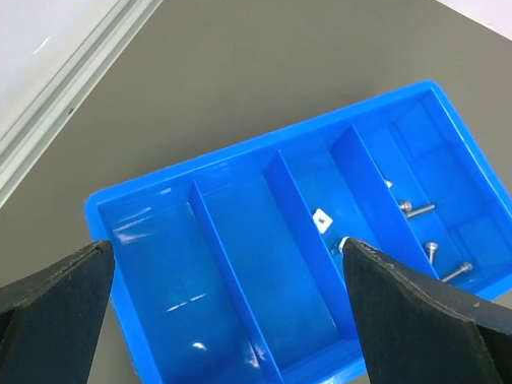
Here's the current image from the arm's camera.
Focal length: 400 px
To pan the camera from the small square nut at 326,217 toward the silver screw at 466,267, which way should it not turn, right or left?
left
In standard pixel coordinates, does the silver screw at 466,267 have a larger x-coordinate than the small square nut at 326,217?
yes
